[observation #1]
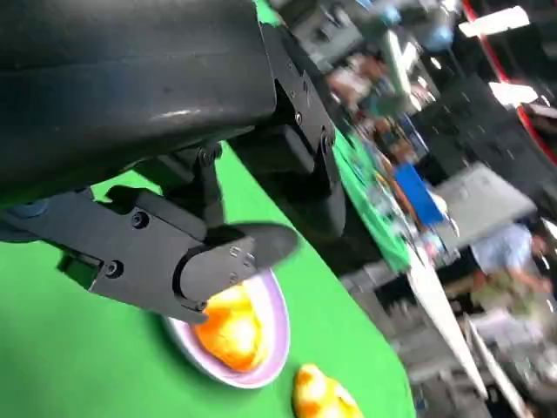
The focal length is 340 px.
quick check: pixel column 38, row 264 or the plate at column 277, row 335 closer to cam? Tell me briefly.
Pixel column 38, row 264.

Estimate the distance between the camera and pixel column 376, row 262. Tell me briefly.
Roughly 1.21 meters.

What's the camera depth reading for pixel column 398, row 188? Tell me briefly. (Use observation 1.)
About 1.19 meters.

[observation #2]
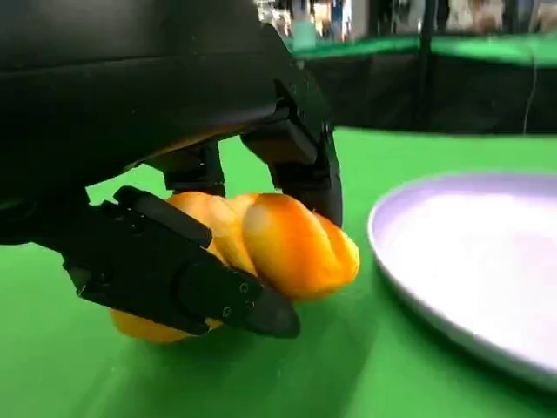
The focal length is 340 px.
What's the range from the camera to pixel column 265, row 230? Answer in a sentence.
Pixel column 265, row 230 sits about 0.12 meters away.

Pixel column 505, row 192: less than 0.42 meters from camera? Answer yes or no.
Yes.

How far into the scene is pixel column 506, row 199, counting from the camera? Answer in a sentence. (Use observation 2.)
The depth is 0.25 meters.

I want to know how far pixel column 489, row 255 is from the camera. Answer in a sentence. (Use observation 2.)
Pixel column 489, row 255 sits about 0.21 meters away.

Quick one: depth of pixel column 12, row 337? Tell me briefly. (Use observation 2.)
Roughly 0.17 meters.

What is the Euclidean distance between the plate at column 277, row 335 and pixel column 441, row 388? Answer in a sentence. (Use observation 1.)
I get 2.90 meters.

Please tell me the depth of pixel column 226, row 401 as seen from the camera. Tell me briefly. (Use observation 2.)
Somewhere near 0.13 meters.

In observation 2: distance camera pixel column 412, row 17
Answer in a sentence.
I'd say 1.22 meters.

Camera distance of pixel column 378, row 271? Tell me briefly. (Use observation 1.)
1.23 meters from the camera.

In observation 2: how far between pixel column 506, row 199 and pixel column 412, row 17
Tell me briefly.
roughly 1.22 meters

